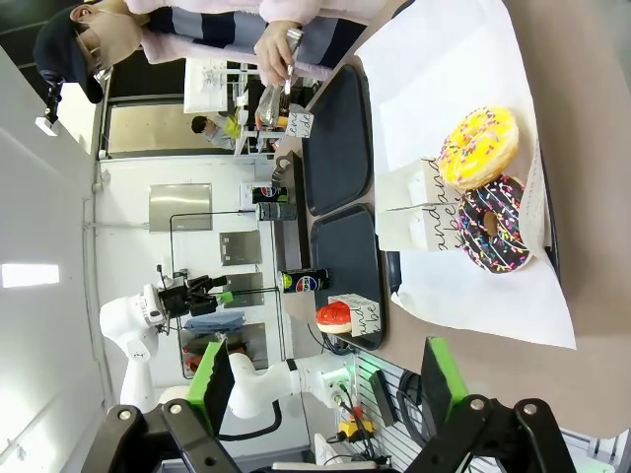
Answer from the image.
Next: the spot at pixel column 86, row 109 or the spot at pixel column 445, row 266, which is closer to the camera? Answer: the spot at pixel column 445, row 266
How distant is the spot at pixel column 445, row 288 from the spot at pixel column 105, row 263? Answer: around 398.7 cm
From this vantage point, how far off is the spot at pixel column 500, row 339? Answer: around 34.9 cm
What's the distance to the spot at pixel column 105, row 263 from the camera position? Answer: around 350.4 cm
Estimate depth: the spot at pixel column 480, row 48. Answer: around 31.5 cm
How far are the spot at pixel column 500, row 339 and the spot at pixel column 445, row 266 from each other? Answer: around 11.3 cm
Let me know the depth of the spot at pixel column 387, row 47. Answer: around 45.9 cm
